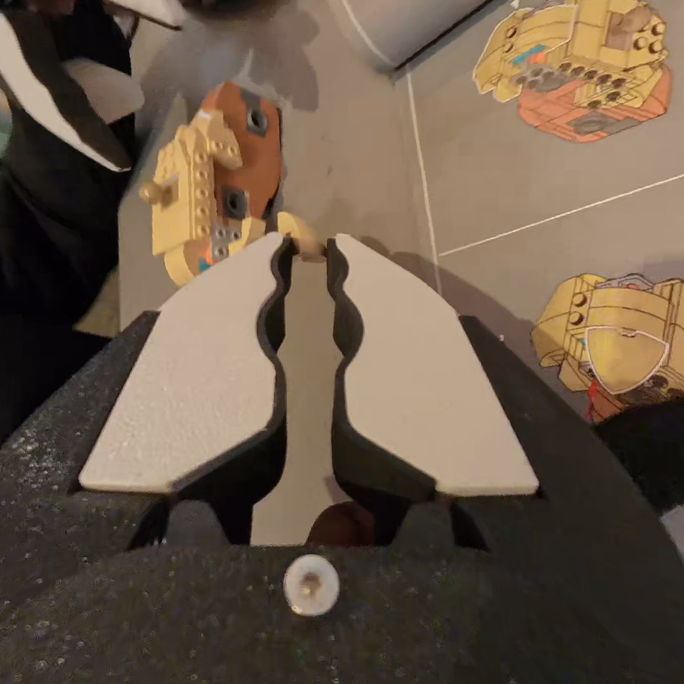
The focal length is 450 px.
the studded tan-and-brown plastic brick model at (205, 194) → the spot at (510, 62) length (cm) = 12
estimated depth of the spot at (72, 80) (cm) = 18
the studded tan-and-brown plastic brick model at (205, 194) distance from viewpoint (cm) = 18
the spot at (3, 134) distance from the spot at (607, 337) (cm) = 285
